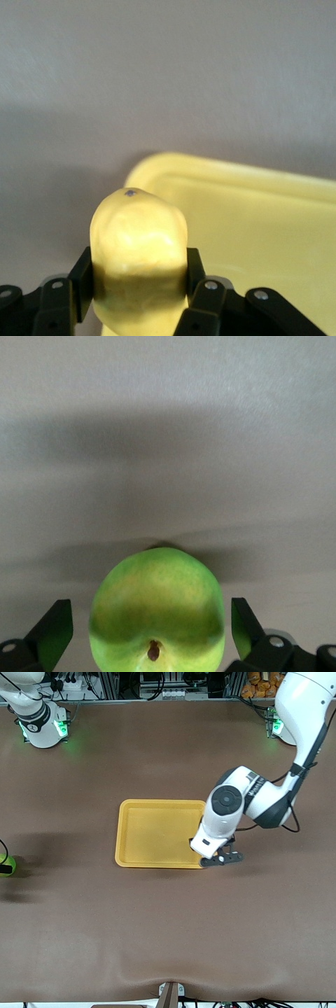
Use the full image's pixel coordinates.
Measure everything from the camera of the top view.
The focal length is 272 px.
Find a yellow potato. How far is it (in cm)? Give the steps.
Position in the image: (137, 245)
Opposite edges: (91, 261), (186, 261)
Size in pixels = 186 - 91 = 95 px
True size ~ 4.8 cm
Depth = focal length * true size / size in pixels = 272 * 4.8 / 95 = 13.7 cm
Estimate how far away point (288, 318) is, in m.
0.094
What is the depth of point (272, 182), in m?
0.202
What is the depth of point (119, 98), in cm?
18.8
